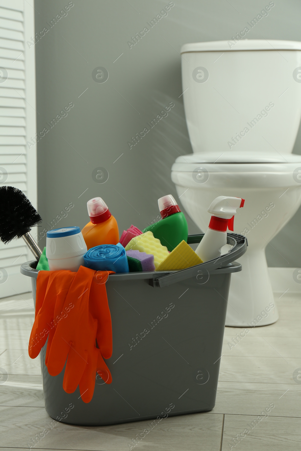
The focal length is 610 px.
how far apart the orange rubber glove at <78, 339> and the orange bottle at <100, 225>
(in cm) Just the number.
24.5

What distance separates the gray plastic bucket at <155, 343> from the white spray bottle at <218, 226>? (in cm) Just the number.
23.2

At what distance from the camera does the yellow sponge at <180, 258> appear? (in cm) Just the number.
103.0

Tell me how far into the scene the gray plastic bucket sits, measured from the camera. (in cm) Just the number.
103.9

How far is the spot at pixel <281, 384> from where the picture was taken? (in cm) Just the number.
119.1

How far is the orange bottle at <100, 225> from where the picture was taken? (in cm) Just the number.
113.0

